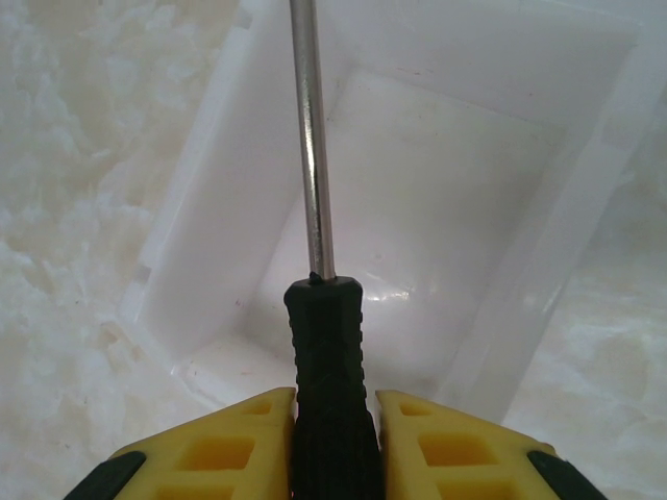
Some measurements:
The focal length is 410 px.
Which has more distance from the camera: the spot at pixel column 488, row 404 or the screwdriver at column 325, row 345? the spot at pixel column 488, row 404
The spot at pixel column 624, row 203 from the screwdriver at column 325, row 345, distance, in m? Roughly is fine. 0.15 metres
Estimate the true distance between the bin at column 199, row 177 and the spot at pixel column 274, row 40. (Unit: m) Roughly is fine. 0.05 metres
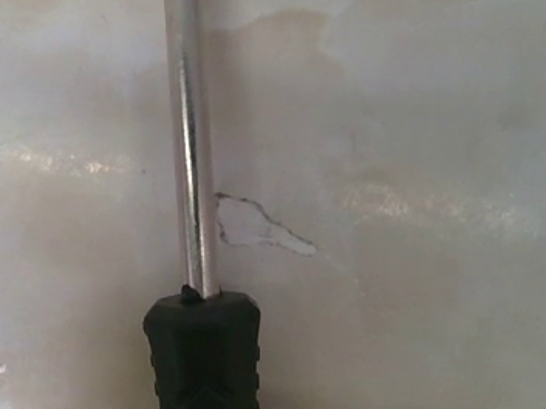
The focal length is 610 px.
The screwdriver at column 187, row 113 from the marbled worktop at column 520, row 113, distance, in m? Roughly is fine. 0.05 metres
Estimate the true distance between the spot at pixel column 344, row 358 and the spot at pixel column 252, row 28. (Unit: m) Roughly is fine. 0.05 metres
